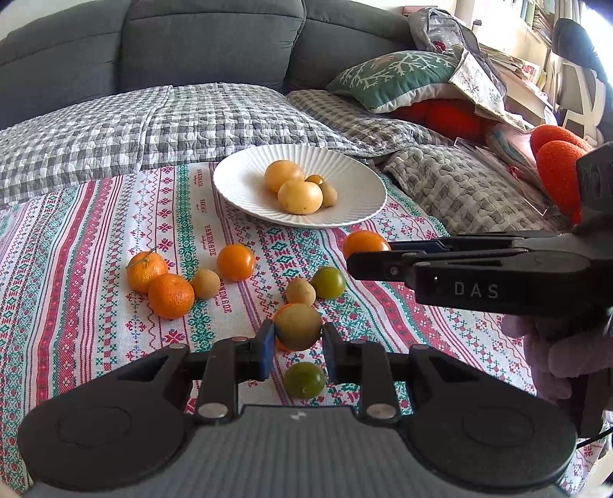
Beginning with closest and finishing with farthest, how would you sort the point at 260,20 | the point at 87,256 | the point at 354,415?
the point at 354,415 → the point at 87,256 → the point at 260,20

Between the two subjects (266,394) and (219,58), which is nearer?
(266,394)

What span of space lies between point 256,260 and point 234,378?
8.20 inches

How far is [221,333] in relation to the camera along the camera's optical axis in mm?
216

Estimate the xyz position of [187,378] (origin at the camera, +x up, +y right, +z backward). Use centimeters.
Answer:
(-4.0, -3.8, -8.7)

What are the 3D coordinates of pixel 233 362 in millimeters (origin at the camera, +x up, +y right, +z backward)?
(-33, -21, -88)

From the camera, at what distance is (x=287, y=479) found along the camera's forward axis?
0.04 meters

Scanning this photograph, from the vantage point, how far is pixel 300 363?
0.612 ft

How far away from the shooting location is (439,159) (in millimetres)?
416

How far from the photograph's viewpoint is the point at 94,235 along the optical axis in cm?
27.1

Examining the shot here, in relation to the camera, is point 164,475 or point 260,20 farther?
point 260,20

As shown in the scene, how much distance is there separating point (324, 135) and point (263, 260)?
0.944ft

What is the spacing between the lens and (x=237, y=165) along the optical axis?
36.0 centimetres

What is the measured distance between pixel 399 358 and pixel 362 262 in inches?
3.09

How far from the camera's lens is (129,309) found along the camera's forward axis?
0.21 meters

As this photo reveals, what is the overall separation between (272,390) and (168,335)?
9.3cm

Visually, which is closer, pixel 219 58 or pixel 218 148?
pixel 218 148

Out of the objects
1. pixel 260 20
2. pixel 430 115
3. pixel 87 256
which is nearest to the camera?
pixel 87 256

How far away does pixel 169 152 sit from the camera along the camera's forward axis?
0.39m

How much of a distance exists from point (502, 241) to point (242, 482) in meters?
0.19

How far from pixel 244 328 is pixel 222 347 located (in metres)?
0.13

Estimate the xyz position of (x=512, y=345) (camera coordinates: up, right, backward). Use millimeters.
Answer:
(-87, 223, -227)

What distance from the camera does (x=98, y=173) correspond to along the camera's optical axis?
0.34 metres
